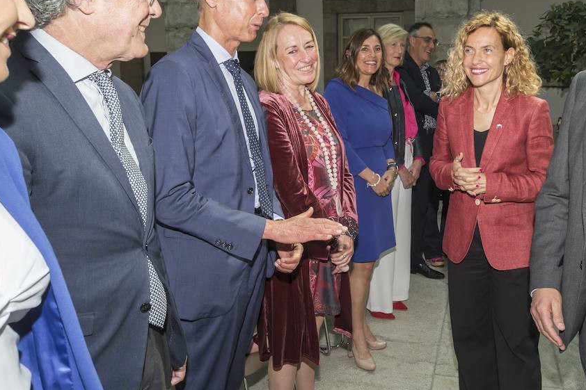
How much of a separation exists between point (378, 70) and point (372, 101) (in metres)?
0.35

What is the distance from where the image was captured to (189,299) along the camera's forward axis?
1.99 meters

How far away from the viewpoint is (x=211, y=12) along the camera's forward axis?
2.14 meters

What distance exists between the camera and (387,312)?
417cm

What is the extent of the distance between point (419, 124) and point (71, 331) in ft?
14.6

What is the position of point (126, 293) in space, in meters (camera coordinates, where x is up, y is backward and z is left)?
(-0.24, -1.47, 0.41)

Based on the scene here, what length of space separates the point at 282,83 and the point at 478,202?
1.11 metres

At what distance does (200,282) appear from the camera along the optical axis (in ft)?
6.51

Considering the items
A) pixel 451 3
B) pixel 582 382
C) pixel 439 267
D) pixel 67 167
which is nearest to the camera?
pixel 67 167

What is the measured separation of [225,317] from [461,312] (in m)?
1.12

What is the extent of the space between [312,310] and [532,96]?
1390 millimetres

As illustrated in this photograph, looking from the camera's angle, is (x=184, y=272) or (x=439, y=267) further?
(x=439, y=267)

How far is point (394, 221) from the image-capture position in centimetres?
432

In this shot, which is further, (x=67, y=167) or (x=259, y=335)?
(x=259, y=335)

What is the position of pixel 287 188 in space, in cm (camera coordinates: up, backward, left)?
(3, -252, 2)

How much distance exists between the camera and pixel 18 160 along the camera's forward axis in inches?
45.5

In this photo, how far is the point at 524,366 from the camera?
2336 mm

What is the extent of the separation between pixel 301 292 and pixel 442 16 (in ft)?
16.0

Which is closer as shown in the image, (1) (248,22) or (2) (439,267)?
(1) (248,22)

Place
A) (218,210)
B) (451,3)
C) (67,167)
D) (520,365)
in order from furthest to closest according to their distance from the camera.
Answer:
(451,3)
(520,365)
(218,210)
(67,167)

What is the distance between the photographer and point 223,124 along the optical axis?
198 centimetres

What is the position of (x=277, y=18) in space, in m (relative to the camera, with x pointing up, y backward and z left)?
(0.86, -2.73, 0.07)

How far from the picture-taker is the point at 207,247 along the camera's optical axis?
6.49 ft
